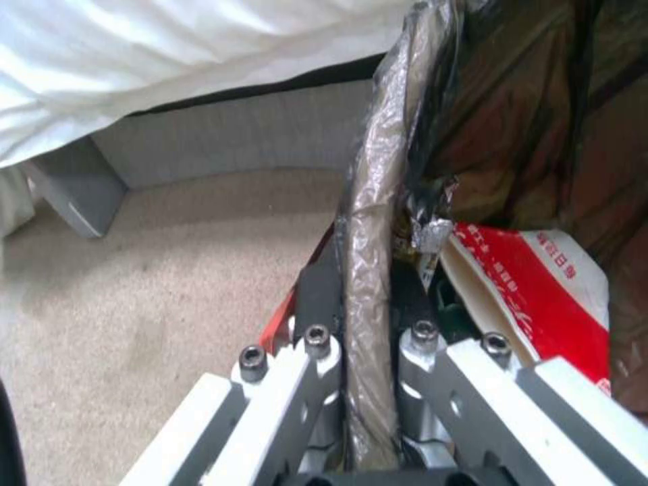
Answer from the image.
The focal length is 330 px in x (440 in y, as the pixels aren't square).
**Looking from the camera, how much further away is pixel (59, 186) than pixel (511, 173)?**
277 millimetres

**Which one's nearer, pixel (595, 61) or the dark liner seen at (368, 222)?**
the dark liner seen at (368, 222)

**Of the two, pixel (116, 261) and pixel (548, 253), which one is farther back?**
pixel (116, 261)

